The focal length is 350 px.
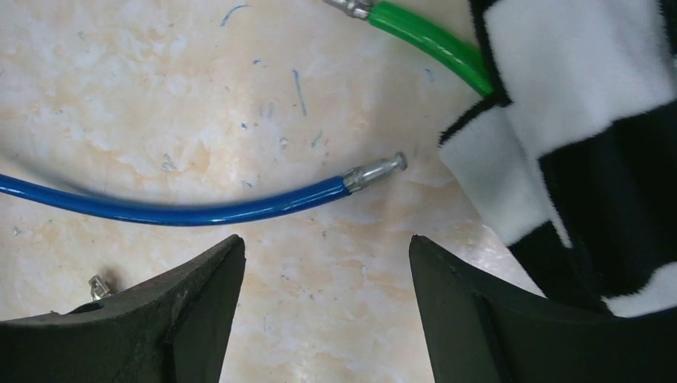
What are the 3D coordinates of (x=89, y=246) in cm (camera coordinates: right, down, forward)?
(-18.7, 4.0, 25.7)

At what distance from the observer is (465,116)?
0.147 meters

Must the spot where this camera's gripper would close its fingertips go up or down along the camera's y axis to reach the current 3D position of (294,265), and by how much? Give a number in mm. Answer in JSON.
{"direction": "down", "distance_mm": 23}

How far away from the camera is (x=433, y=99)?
163 millimetres

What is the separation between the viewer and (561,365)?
5.6 cm

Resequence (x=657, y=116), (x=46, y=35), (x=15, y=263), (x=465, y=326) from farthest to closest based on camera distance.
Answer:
(x=15, y=263), (x=46, y=35), (x=657, y=116), (x=465, y=326)

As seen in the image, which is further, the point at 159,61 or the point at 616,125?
the point at 159,61

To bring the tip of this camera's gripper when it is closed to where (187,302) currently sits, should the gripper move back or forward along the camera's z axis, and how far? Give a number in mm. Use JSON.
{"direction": "back", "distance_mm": 59}

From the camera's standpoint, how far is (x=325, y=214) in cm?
19.4

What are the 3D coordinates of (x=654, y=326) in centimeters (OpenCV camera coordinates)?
(3.8, 1.6, 4.1)

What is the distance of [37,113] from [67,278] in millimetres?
130

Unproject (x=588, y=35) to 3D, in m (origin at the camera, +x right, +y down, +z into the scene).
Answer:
(0.082, -0.052, 0.112)

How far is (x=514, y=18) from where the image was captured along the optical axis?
121 mm

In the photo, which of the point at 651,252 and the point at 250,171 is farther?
the point at 250,171

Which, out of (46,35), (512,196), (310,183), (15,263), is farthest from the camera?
(15,263)

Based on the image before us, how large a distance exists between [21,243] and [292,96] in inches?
10.67

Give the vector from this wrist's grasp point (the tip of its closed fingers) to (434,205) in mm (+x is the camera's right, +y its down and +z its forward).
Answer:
(53, -15, 27)

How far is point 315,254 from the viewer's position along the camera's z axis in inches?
7.98

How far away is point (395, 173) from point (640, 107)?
9.8cm

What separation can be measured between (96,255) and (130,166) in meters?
0.084

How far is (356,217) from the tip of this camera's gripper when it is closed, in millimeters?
44

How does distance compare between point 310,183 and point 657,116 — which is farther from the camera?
point 310,183

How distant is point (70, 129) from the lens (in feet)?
0.764

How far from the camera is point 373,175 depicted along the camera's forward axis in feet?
0.592

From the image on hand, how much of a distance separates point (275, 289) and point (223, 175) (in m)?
0.078

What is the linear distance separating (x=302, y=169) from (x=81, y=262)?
8.03 inches

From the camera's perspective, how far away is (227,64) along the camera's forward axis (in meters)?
0.189
